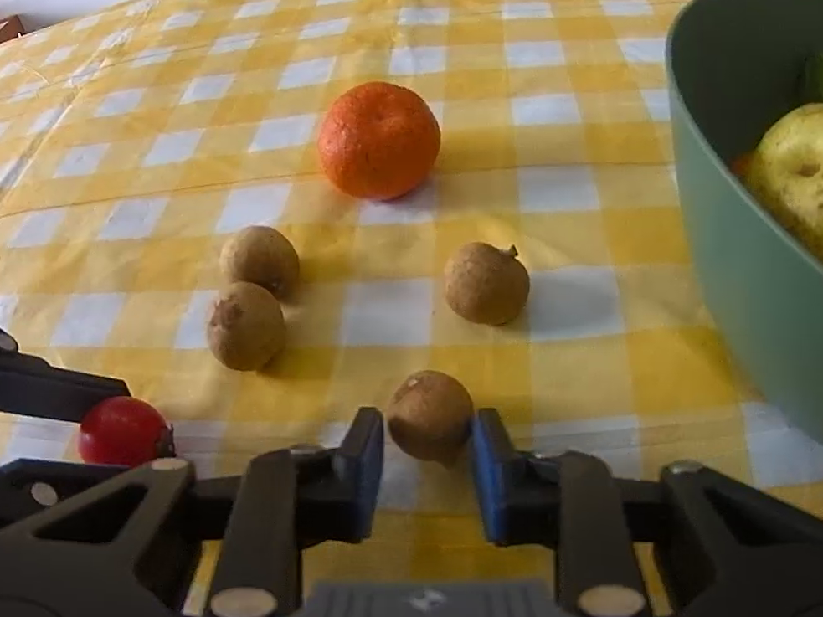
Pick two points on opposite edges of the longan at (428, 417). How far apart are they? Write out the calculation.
True span ≈ 2.5 cm
Edge pixels: (419, 459), (439, 371)
Span in the image = √((439 - 419)² + (459 - 371)²) = 90 px
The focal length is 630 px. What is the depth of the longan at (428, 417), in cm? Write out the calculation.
Depth = focal length · true span / span in the image = 630 · 2.5 / 90 = 17.5 cm
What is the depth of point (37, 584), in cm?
5.2
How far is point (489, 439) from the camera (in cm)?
11.8
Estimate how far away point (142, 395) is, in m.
0.202
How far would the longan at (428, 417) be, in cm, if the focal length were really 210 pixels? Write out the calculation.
Depth = focal length · true span / span in the image = 210 · 2.5 / 90 = 5.8 cm
